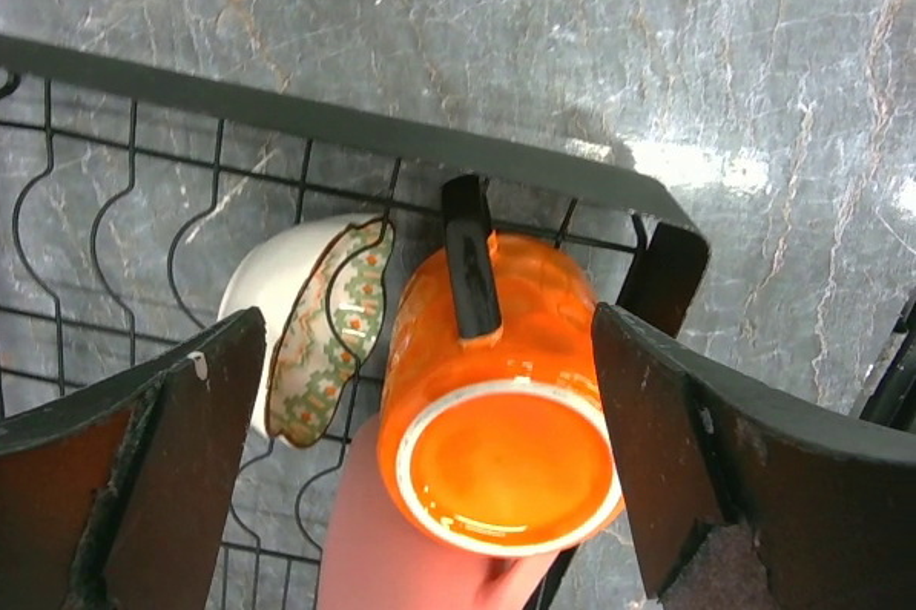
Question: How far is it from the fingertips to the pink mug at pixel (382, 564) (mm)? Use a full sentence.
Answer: The separation between the fingertips and the pink mug at pixel (382, 564) measures 103 millimetres.

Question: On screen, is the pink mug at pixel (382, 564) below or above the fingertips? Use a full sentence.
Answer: The pink mug at pixel (382, 564) appears below the fingertips in the photo.

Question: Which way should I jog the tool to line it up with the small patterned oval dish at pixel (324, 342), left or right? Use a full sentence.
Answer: To center on the small patterned oval dish at pixel (324, 342), the arm must translate left.

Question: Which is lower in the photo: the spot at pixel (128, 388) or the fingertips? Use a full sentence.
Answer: The spot at pixel (128, 388) is lower in the photo.

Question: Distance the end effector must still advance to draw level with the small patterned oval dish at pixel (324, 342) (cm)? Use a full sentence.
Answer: The along-axis distance from the fingertips to the small patterned oval dish at pixel (324, 342) works out to 6.2 centimetres.

